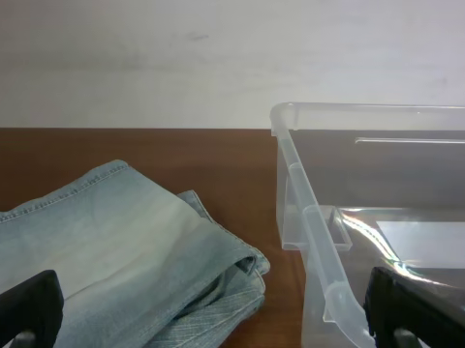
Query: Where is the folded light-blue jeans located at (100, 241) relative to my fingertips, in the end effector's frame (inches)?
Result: 4.5 inches to the left, 4.8 inches down, 7.0 inches forward.
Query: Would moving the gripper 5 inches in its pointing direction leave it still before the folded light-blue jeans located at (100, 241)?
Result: Yes.
